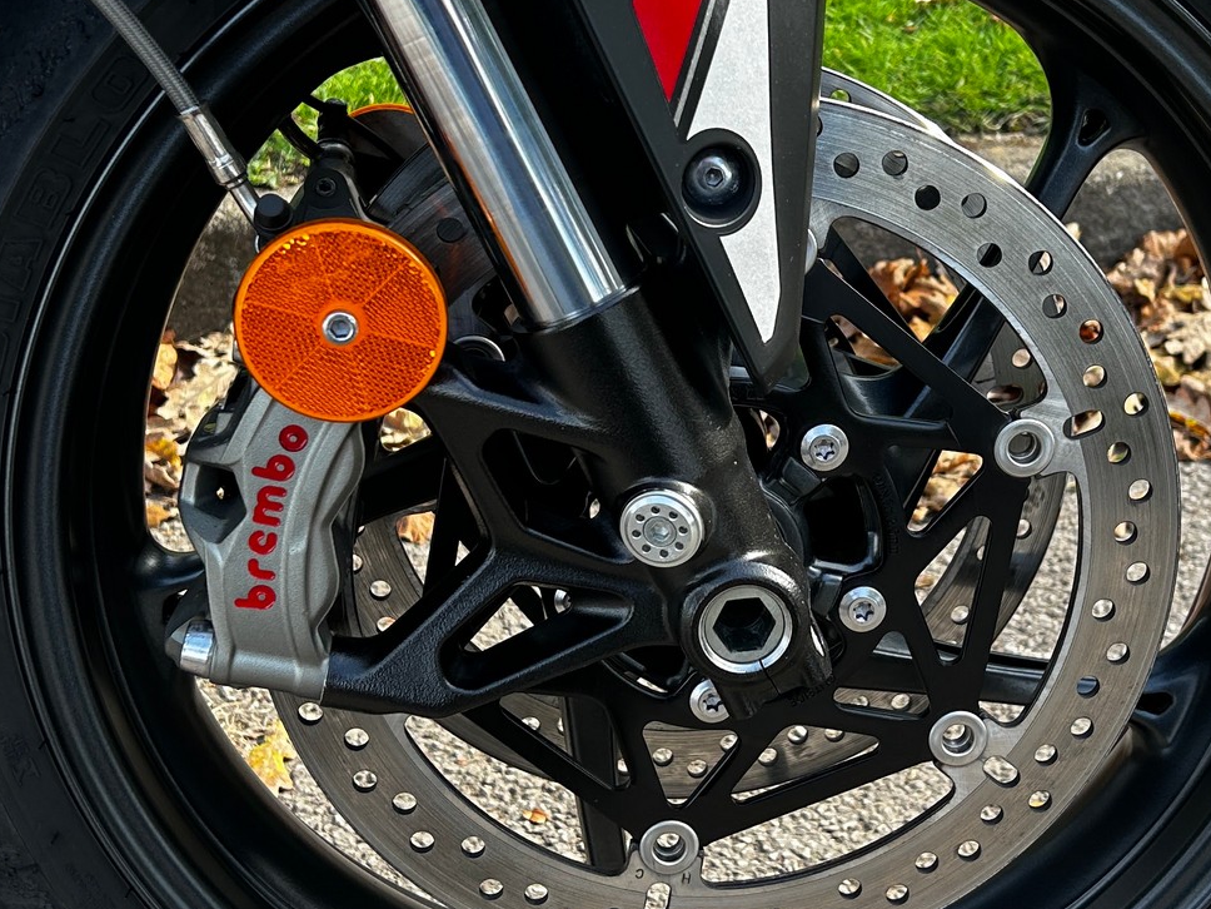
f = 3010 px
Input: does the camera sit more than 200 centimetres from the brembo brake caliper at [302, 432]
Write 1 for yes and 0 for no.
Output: 0
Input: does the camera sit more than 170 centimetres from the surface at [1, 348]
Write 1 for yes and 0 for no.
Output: 0
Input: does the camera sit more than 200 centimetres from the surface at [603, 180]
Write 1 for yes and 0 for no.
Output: 0
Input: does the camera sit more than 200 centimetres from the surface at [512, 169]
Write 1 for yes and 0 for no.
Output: 0
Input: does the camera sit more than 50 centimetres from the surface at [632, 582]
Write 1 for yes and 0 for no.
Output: 1
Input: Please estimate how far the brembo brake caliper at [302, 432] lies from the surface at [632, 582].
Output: The surface at [632, 582] lies at a distance from the brembo brake caliper at [302, 432] of about 0.118 metres.
